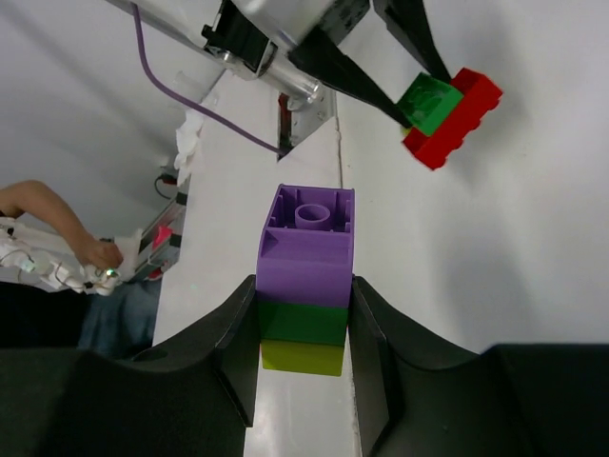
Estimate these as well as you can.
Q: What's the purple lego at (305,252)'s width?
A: 3.1 cm.
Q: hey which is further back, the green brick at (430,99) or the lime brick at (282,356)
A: The green brick.
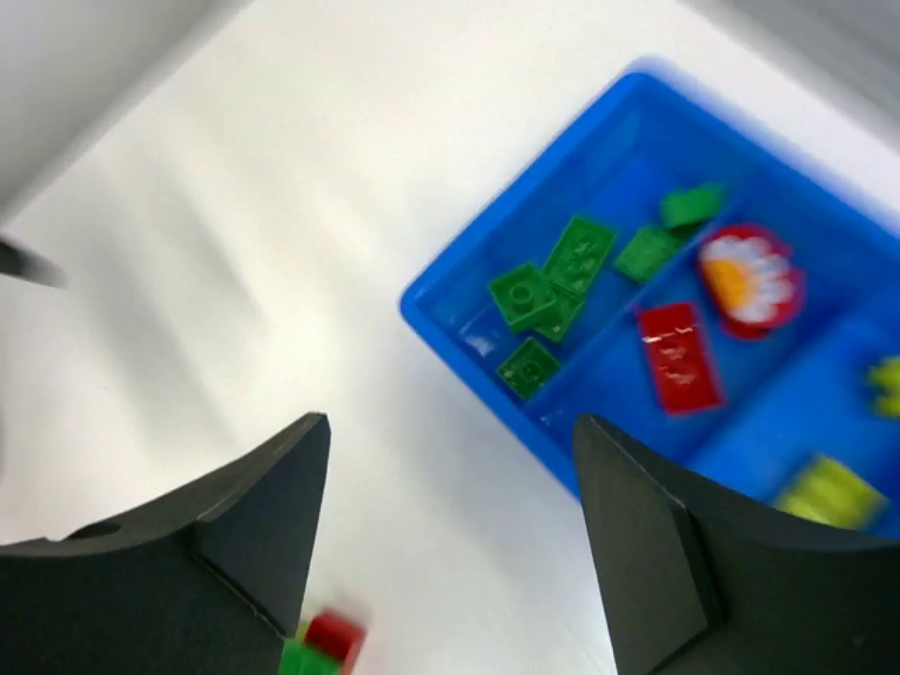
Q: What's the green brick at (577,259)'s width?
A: 3.1 cm.
